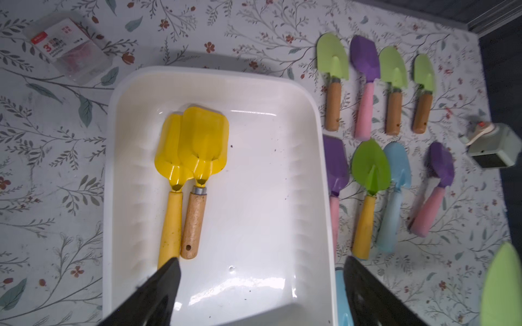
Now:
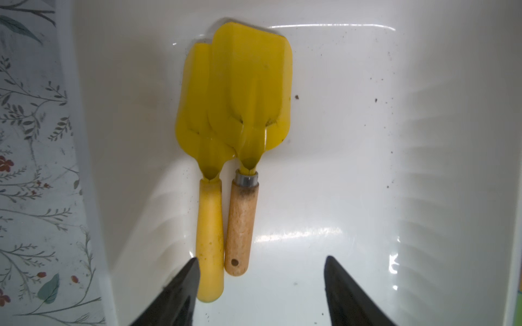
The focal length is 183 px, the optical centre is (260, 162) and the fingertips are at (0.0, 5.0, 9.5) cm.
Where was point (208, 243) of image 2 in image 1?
[171, 232]
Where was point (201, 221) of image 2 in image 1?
[167, 218]
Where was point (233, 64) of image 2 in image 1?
[195, 126]
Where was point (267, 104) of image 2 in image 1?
[213, 149]
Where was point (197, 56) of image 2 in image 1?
[173, 120]
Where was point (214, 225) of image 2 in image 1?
[176, 221]
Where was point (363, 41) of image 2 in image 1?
[266, 121]
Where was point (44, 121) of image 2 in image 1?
[49, 153]
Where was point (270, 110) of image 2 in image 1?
[215, 152]
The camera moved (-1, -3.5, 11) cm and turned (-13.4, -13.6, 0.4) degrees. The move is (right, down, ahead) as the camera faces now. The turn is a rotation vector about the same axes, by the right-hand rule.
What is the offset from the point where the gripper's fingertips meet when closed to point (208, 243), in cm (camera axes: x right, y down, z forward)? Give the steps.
Same point in image 1: (171, 232)
Lens distortion: small
Corrected for the turn = (171, 232) rotated by (13.4, 13.6, -0.4) degrees = (224, 183)
Parallax in y = 183 - 243 = -60 px
Pixels from centre = 183 - 162 = 21 px
Depth = (focal length * move down - pixels from centre * move ahead) / parallax = (183 * (-3.5) - 21 * 11) / (-60) = (-640.5 - 231) / (-60) = -871.5 / (-60) = 14.5 cm
Right of the camera ≈ -4.1 cm
Down from the camera ≈ 6.0 cm
From the fingertips = (right, down, depth) - fingertips = (-4.1, 6.0, 14.5) - (0.0, 5.0, 9.5) = (-4.1, 1.0, 5.0) cm
Between the fingers? no
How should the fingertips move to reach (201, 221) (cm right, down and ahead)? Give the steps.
Same point in image 1: (167, 218)
Lens distortion: small
Corrected for the turn = (167, 218) rotated by (13.4, 13.6, -0.4) degrees = (219, 171)
Parallax in y = 171 - 221 = -50 px
Pixels from centre = 171 - 162 = 9 px
Depth = (focal length * move down - pixels from centre * move ahead) / parallax = (183 * (-3.5) - 9 * 11) / (-50) = (-640.5 - 99) / (-50) = -739.5 / (-50) = 14.8 cm
Right of the camera ≈ -4.8 cm
Down from the camera ≈ 4.5 cm
From the fingertips = (right, down, depth) - fingertips = (-4.8, 4.5, 14.8) - (0.0, 5.0, 9.5) = (-4.8, -0.5, 5.3) cm
Between the fingers? no
